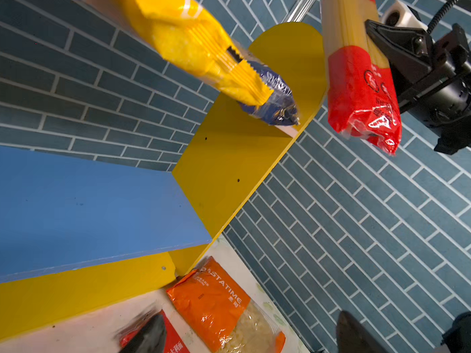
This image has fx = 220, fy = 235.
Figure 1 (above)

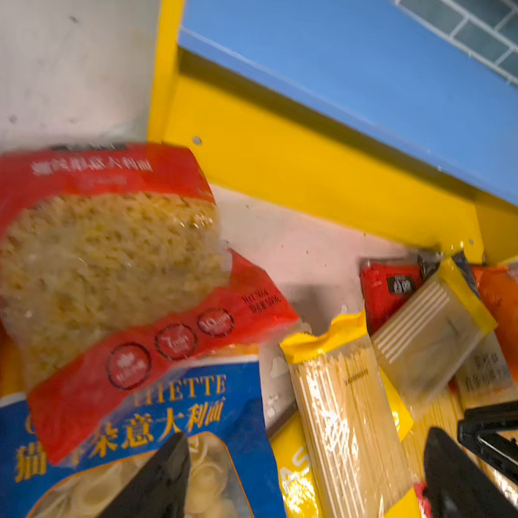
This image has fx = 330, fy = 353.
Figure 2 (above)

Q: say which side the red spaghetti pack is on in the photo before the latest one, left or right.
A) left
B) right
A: B
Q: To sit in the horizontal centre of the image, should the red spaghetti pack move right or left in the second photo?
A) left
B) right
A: B
